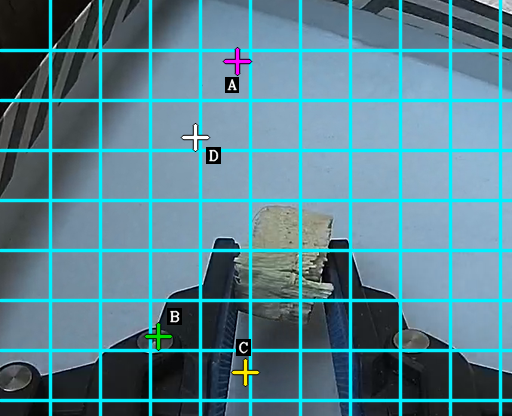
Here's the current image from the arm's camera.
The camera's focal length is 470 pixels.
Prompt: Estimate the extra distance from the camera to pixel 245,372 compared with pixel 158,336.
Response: The depth offset of pixel 245,372 relative to pixel 158,336 is 4.5 cm.

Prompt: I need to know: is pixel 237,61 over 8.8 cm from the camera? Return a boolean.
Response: True

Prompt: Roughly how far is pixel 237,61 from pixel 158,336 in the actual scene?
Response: The distance from pixel 237,61 to pixel 158,336 is 12.0 cm.

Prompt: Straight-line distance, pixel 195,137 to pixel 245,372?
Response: Between pixel 195,137 and pixel 245,372, the distance is 8.0 cm.

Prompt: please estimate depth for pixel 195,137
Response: Looking through the camera, pixel 195,137 is about 15.9 cm away.

